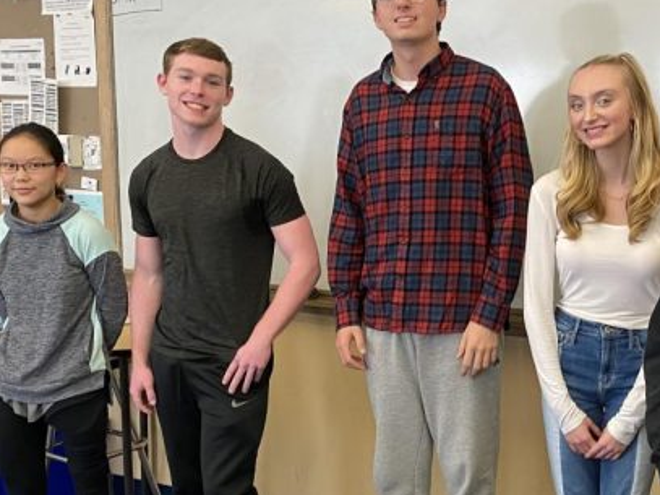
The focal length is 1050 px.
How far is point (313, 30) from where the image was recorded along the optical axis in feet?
10.4

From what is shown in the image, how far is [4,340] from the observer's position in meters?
2.69

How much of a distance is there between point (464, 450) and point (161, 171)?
37.8 inches

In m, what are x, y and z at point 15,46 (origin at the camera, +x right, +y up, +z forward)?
(-1.11, 0.71, 3.97)

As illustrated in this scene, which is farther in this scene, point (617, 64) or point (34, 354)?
point (34, 354)

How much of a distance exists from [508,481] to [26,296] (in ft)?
4.56

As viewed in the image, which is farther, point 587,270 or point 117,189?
point 117,189

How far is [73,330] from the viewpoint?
2.66 metres

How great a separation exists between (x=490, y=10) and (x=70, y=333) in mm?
1366

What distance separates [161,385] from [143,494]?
4.58ft

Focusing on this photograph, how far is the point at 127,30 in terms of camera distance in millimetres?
3614

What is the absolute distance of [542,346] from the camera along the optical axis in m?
2.16

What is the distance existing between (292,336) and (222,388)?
92 centimetres

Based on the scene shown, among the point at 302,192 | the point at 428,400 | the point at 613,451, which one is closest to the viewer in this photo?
the point at 613,451

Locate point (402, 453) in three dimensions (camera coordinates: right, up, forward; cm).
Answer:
(18, -50, 252)

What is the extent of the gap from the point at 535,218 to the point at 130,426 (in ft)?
5.06

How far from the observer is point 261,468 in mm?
3502

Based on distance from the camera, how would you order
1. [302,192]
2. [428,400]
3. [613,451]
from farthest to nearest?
[302,192] > [428,400] > [613,451]

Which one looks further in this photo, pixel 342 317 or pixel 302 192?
pixel 302 192

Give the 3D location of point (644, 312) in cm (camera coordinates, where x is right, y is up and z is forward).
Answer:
(64, -13, 208)

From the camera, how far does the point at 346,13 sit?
3.10m

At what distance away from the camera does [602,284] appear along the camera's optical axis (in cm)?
210

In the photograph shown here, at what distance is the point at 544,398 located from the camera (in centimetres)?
218
